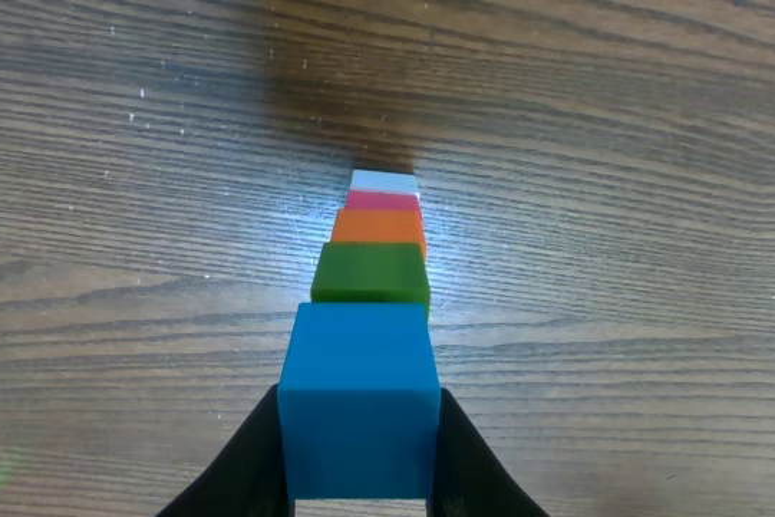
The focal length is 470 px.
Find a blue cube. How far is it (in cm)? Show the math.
Pixel: (359, 387)
Edges: (279, 400), (439, 400)
Span in the image = 439 - 279 = 160 px
Real span: about 2.6 cm
Depth = focal length * real span / span in the image = 470 * 2.6 / 160 = 7.6 cm
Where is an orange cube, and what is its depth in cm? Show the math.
Pixel: (362, 224)
Edges: (336, 220), (423, 234)
Span in the image = sqrt((423 - 336)^2 + (234 - 220)^2) = 88 px
Real span: about 2.6 cm
Depth = focal length * real span / span in the image = 470 * 2.6 / 88 = 13.9 cm
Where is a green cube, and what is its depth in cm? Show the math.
Pixel: (369, 272)
Edges: (317, 266), (427, 279)
Span in the image = sqrt((427 - 317)^2 + (279 - 266)^2) = 111 px
Real span: about 2.5 cm
Depth = focal length * real span / span in the image = 470 * 2.5 / 111 = 10.6 cm
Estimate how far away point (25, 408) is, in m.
0.249
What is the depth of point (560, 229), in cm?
20.4
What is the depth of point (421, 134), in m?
0.188
